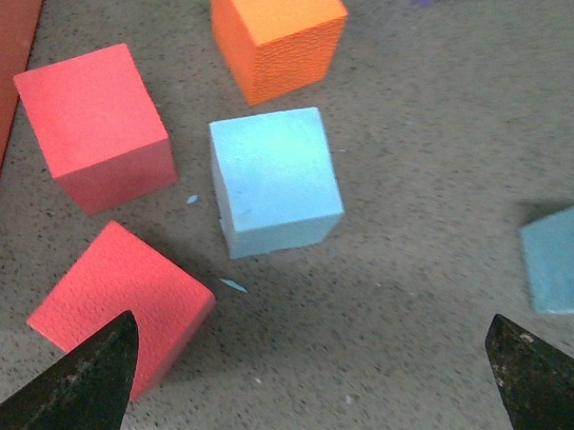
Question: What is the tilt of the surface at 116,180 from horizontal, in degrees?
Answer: 90°

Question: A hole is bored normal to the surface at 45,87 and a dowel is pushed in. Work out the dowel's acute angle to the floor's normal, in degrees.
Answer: 0°

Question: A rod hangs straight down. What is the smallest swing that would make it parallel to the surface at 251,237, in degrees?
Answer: 0°

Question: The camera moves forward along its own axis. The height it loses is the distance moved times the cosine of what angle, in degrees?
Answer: 22°

